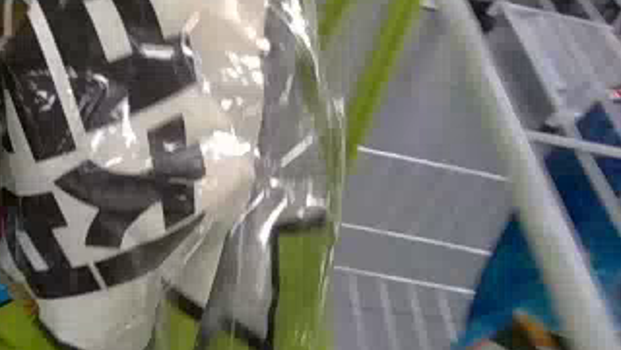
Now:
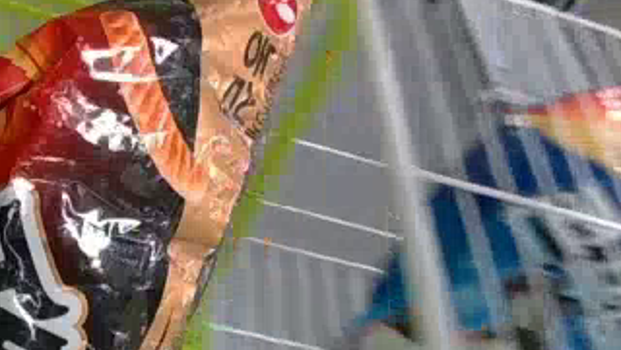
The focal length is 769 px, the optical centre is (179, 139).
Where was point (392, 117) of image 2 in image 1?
[488, 75]
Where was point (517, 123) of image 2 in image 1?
out of view
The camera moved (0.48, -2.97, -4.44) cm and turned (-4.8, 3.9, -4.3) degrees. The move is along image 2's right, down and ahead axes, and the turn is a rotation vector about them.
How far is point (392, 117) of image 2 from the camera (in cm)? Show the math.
Match in image 1: (488, 75)
Lens distortion: small
Without the rotation = (488, 75) rotated by (4.8, -3.9, 4.3) degrees = (437, 33)
Disparity in y = 33 − 117 = -84 px
Pixels from centre = 33 − 139 = -106 px
Depth = (focal length × move down − pixels from centre × move ahead) / disparity = (769 × (-2.97) − (-106) × (-4.44)) / (-84) = (-2283.93 − 470.64) / (-84) = -2754.57 / (-84) = 32.8 cm
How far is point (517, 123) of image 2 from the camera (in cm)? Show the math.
Match in image 1: out of view, so can't triangulate
Depth ≈ 44.8 cm
